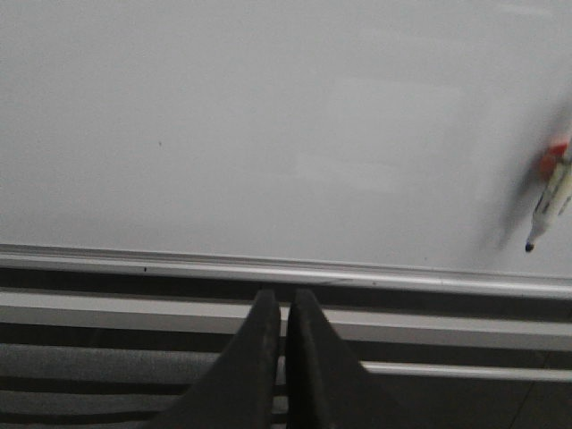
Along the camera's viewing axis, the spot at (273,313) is 9.6 cm out.
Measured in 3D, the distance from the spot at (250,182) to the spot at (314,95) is 6.9 cm.
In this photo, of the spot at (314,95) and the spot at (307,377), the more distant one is the spot at (314,95).
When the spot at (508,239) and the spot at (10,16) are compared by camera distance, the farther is the spot at (508,239).
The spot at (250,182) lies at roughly 28.1 cm from the camera.
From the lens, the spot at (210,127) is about 26.2 cm away.
